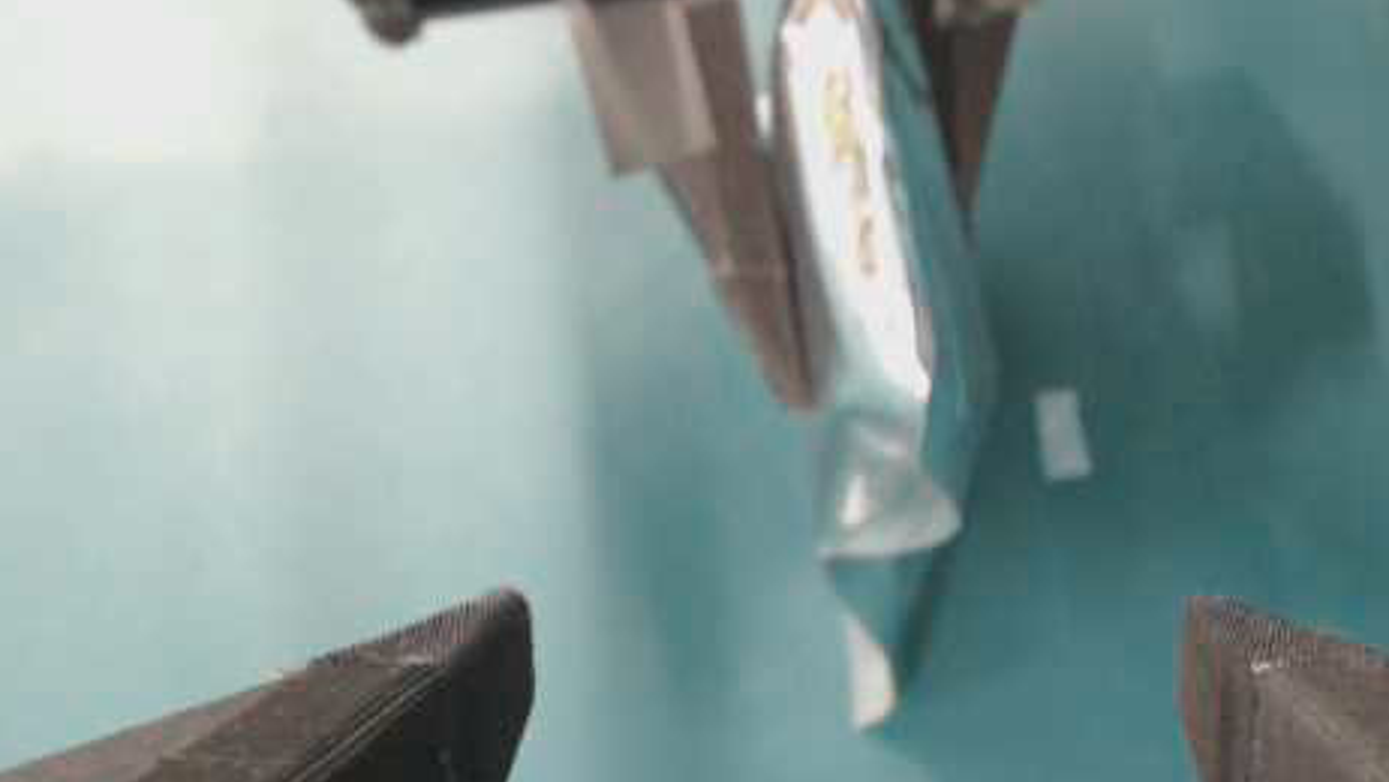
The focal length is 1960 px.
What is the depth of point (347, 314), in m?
0.405
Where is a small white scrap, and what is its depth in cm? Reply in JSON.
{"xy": [1059, 425], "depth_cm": 39.9}
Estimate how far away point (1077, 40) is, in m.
0.425
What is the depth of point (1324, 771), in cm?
11.5
